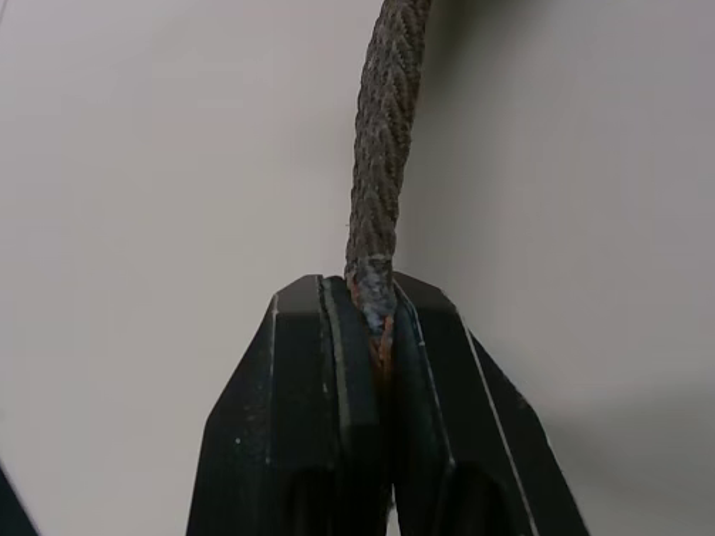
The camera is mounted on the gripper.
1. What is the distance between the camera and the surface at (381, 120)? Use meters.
approximately 0.084 m
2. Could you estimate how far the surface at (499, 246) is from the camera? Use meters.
approximately 0.110 m
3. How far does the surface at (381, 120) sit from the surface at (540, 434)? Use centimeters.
approximately 4.9 cm
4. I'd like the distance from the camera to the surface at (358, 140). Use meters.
approximately 0.088 m
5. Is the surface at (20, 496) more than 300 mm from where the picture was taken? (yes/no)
no
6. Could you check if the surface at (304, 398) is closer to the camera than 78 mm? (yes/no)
yes
